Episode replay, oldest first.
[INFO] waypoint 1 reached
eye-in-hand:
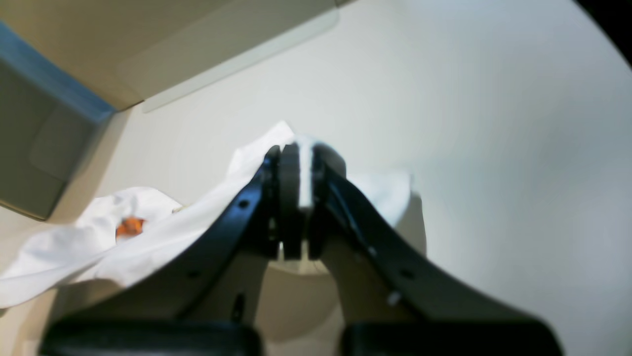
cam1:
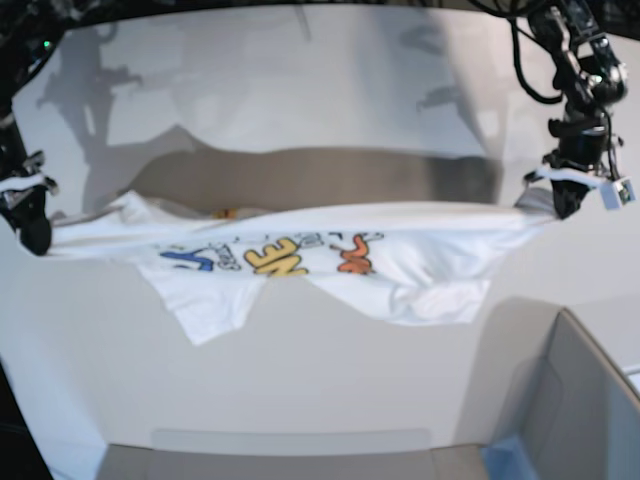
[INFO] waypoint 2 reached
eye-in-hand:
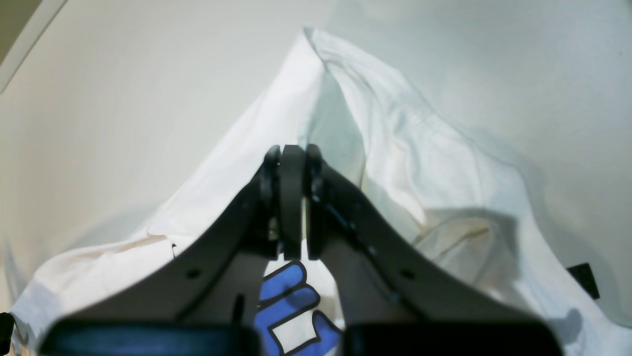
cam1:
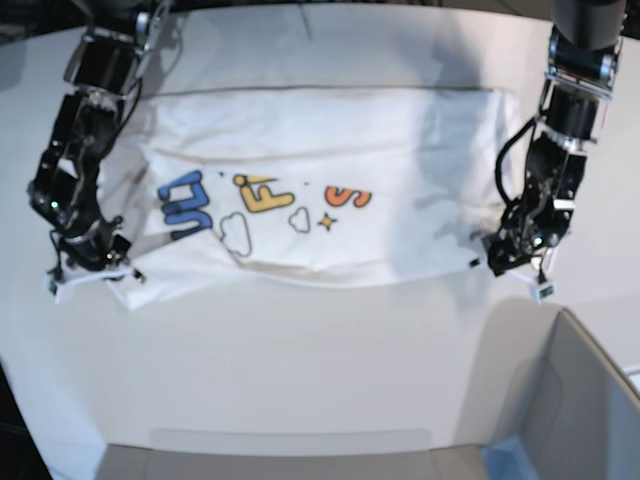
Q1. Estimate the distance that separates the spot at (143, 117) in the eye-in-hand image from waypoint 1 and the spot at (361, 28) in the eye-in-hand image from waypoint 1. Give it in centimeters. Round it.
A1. approx. 54 cm

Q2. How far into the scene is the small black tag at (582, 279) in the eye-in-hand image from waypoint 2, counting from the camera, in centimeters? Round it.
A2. approx. 14 cm

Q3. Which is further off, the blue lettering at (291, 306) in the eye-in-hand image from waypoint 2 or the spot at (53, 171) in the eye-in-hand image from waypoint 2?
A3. the spot at (53, 171) in the eye-in-hand image from waypoint 2

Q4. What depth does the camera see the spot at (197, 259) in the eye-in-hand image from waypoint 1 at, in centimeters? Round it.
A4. approx. 6 cm

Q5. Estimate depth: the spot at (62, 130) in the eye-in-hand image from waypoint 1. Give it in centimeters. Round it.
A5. approx. 65 cm

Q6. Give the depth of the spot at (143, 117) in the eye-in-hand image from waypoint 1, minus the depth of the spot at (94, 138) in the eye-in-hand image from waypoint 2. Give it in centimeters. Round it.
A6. 35 cm

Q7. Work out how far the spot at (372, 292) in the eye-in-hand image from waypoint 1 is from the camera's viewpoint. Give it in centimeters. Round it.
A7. approx. 6 cm

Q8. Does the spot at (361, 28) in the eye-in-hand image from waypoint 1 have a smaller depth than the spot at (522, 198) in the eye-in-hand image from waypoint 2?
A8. nope

